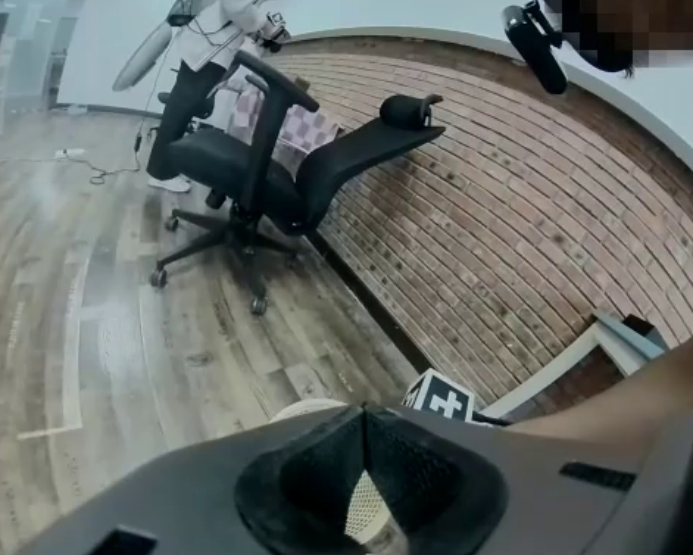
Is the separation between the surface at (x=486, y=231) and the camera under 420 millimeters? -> no
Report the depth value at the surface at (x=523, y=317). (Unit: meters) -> The surface at (x=523, y=317) appears at a camera distance of 0.697 meters.
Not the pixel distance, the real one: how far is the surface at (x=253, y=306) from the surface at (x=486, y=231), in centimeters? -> Measured point to point, the surface at (x=253, y=306) and the surface at (x=486, y=231) are 94.8 centimeters apart.
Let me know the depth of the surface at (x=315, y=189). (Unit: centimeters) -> From the lens, the surface at (x=315, y=189) is about 78.4 centimeters away.
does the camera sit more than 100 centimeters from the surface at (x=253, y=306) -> no
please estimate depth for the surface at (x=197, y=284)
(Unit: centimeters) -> The distance from the camera to the surface at (x=197, y=284) is 77.8 centimeters.
